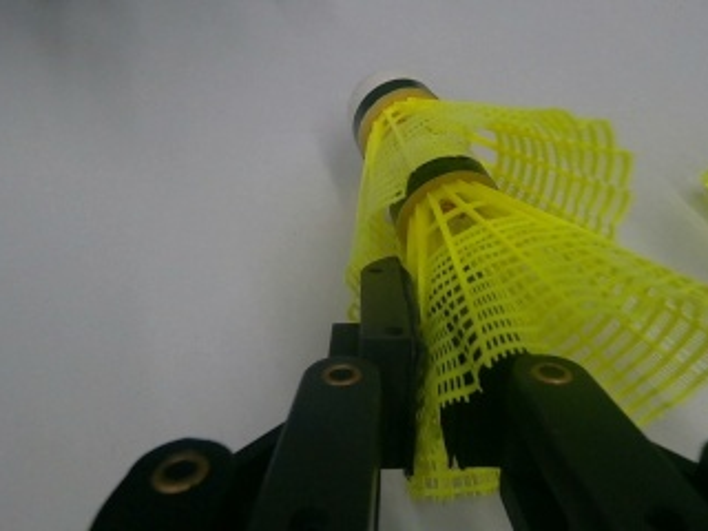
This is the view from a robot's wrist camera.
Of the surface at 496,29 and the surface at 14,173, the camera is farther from the surface at 496,29.
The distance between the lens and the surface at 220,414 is 11 cm.
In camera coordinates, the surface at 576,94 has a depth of 17 cm.
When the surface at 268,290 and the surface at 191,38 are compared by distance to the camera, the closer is the surface at 268,290.
